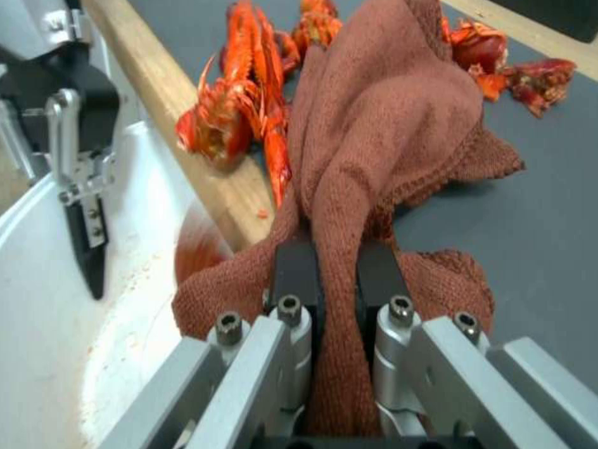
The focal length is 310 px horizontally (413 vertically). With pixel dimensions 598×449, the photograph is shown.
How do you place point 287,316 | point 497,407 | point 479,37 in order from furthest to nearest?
point 479,37 > point 287,316 > point 497,407

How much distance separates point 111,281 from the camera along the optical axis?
26.7 cm

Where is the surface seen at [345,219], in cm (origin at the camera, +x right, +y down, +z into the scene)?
(1.6, -0.1, 11.0)

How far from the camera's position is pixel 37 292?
0.228m

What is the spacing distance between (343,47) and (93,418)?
0.256m

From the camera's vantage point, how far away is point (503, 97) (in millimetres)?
289

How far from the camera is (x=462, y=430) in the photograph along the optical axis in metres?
0.064

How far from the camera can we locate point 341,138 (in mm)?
134

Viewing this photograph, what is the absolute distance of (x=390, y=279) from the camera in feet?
0.321

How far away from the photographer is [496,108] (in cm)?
27.8

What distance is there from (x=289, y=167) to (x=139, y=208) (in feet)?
0.625

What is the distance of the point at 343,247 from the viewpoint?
105 mm

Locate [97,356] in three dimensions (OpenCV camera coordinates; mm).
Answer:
(-162, 80, 247)

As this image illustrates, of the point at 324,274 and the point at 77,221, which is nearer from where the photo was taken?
the point at 324,274

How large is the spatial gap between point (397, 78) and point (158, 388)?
14.0 centimetres

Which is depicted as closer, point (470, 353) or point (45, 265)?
point (470, 353)

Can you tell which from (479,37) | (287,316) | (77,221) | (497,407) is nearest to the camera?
(497,407)

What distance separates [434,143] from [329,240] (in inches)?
3.14

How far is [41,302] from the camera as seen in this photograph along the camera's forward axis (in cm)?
22.8

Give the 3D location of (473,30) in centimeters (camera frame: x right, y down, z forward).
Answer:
(16.7, -14.0, 29.4)

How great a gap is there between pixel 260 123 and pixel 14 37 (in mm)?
147

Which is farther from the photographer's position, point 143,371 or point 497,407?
point 143,371

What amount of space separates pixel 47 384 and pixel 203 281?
199 millimetres
